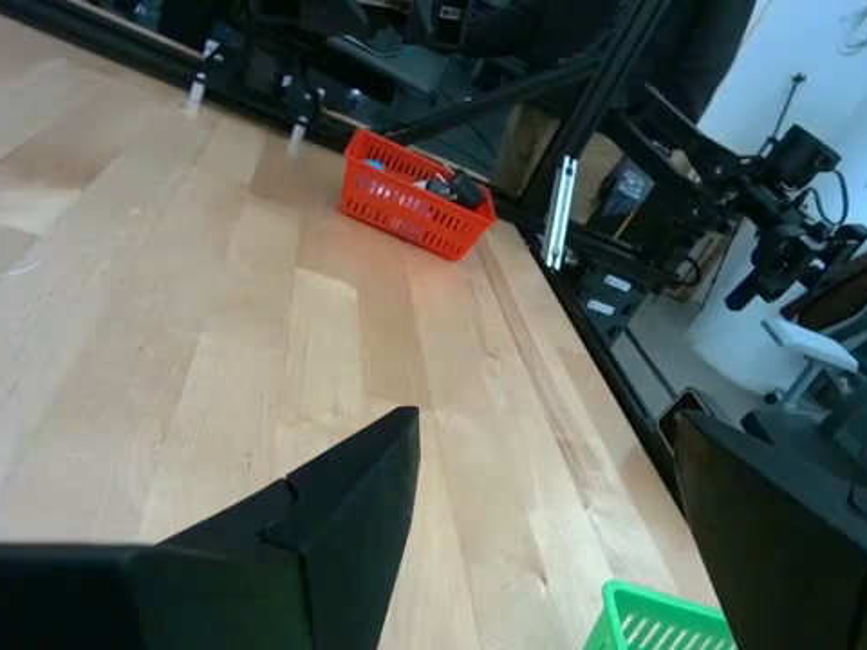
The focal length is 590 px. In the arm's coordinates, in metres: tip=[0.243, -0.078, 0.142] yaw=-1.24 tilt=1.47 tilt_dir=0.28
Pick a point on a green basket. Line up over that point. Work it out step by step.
Green basket: pixel (667, 622)
Where the gripper would land: below the image
Error right in the image ≈ 0.128 m
Error up in the image ≈ 0.077 m
Image right, in the arm's axes = (cos(yaw), sin(yaw)) = (cos(-1.24), sin(-1.24)) = (0.325, -0.946)
Image up, in the arm's axes = (-sin(yaw), cos(yaw)) = (0.946, 0.325)
Move = error right × image right + error up × image up = 0.128 × (0.325, -0.946) + 0.077 × (0.946, 0.325) = (0.114, -0.096) m
Goal = tip + move = (0.243, -0.078) + (0.114, -0.096) = (0.357, -0.174) m
Length of the move = √(0.114² + (-0.096)²) = 0.149 m
Lined up before moving (within 0.02 m)? 0.149 ≥ 0.02, so no
